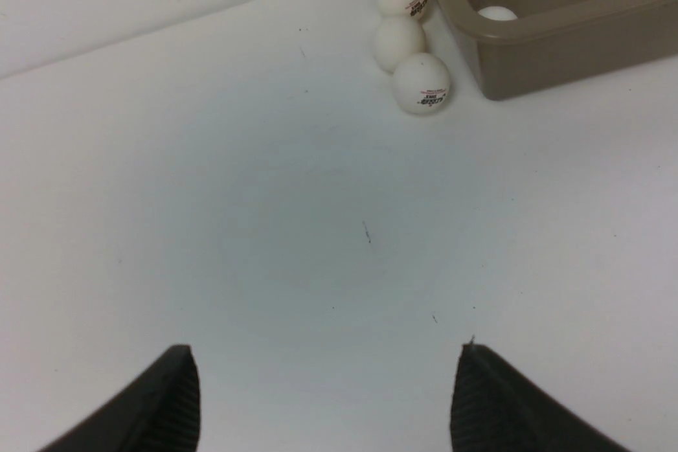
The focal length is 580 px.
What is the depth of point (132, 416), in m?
0.086
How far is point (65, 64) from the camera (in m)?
0.500
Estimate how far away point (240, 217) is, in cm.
39.5
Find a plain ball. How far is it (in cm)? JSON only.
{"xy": [401, 34], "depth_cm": 41.7}
